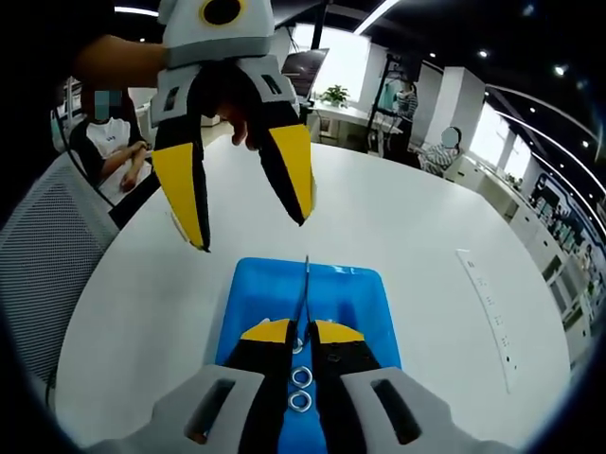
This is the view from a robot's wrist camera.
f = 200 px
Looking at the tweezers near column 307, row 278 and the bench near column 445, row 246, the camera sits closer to the tweezers.
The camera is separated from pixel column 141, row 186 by 597 millimeters.
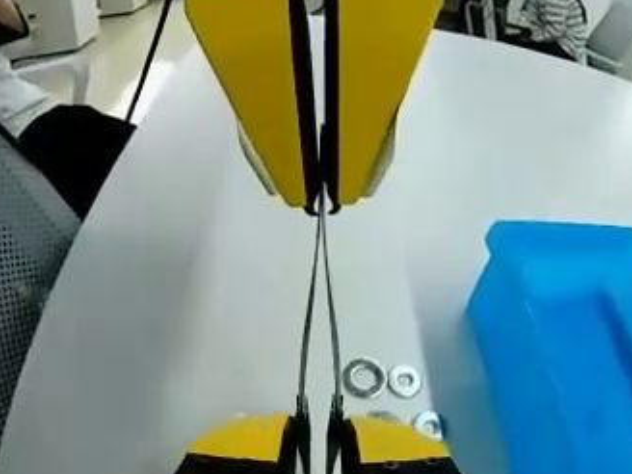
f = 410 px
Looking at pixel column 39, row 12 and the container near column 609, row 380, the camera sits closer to the container near column 609, row 380.
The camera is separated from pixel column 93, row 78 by 2151 millimeters.
